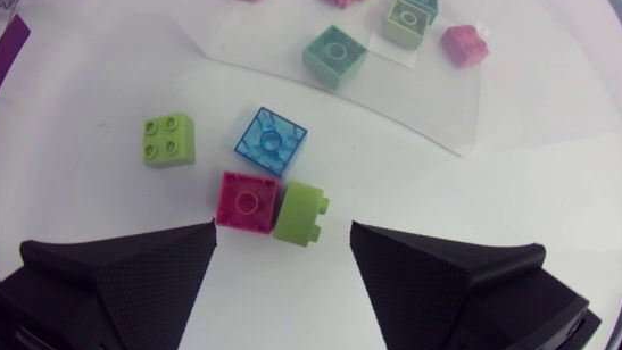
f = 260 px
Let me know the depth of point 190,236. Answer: 7.7 cm.
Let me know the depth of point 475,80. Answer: 18.4 cm.
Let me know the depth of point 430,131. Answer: 17.4 cm.
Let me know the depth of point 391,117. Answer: 17.4 cm.
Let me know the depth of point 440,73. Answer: 18.2 cm.
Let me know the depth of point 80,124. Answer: 16.2 cm.
